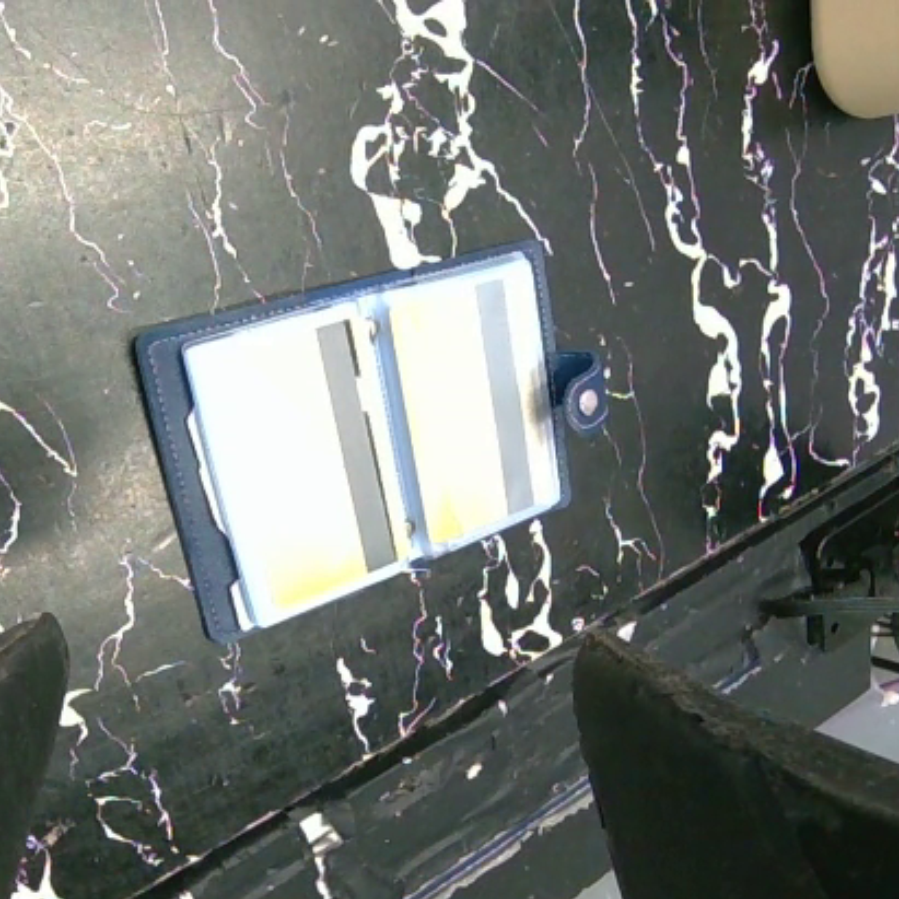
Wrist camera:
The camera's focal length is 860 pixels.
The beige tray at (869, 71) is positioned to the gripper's right.
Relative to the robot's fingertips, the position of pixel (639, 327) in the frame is higher.
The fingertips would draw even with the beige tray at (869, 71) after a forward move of 29.0 centimetres.
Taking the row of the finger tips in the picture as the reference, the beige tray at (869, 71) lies above it.
